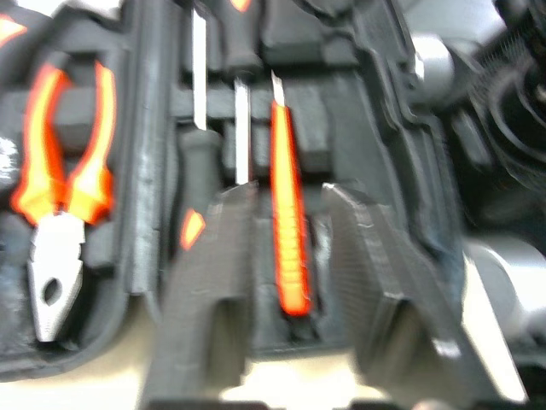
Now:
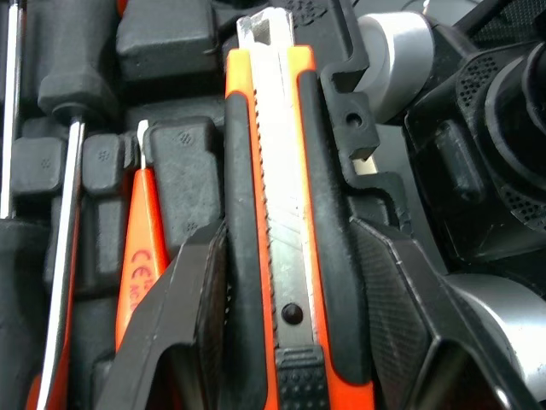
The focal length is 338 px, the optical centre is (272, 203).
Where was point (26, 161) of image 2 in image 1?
[216, 100]
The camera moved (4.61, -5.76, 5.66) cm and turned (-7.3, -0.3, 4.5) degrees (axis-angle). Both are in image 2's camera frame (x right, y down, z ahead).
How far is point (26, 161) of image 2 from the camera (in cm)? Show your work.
Same point in image 1: (216, 100)
Lens distortion: small
Corrected for the turn = (216, 100) rotated by (7.3, 0.3, -4.5) degrees = (205, 56)
Disparity in x = 205 - 26 = 179 px
Pixels from centre = 205 - 272 = -67 px
Depth = (focal length * move right - pixels from centre * move ahead) / disparity = (338 * 4.61 - (-67) * 5.66) / 179 = (1558.18 - (-379.22)) / 179 = 1937.4 / 179 = 10.8 cm
